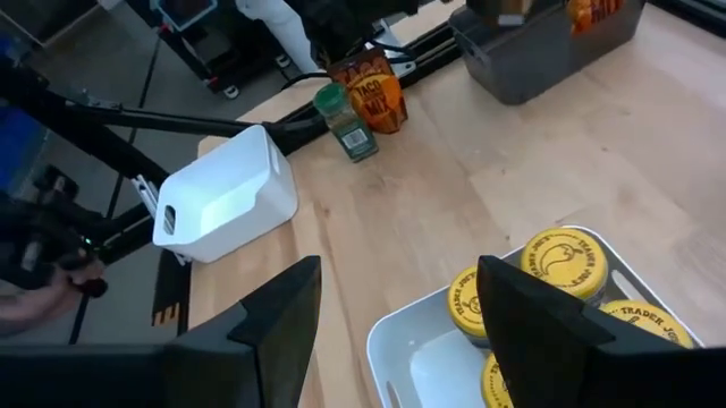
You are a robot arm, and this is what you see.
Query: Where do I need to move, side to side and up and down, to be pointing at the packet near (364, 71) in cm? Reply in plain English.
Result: Lining the jaws up with the packet near (364, 71) requires a translation of 1.2 cm left and 5.3 cm up.
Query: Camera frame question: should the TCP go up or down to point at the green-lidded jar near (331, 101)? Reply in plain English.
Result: Going by the hand-eye camera, the hand must shift toward the green-lidded jar near (331, 101) up.
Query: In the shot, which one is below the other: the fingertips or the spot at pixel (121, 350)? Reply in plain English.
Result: In the shot, the spot at pixel (121, 350) is below the fingertips.
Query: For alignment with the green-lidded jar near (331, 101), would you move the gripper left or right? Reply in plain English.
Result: From the hand's current position, the green-lidded jar near (331, 101) is to the left.
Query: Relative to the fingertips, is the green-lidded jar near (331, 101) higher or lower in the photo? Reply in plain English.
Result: The green-lidded jar near (331, 101) is higher in the photo.
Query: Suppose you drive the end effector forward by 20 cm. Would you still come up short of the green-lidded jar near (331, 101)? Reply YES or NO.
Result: YES.
